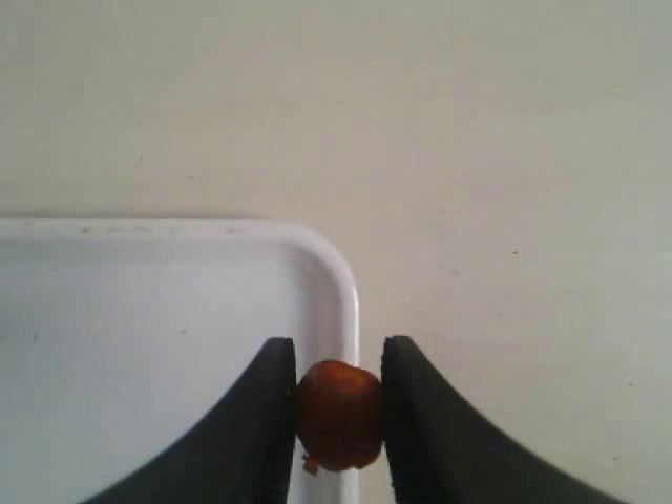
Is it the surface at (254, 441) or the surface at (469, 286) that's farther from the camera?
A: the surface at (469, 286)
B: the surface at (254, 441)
A
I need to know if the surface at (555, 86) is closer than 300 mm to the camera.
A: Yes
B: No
A
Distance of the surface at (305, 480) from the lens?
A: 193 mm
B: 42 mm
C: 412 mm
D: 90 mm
A
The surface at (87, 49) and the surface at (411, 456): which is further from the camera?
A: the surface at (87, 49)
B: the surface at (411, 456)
A
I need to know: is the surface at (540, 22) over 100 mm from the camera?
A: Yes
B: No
A
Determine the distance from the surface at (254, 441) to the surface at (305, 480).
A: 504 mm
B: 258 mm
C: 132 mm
C
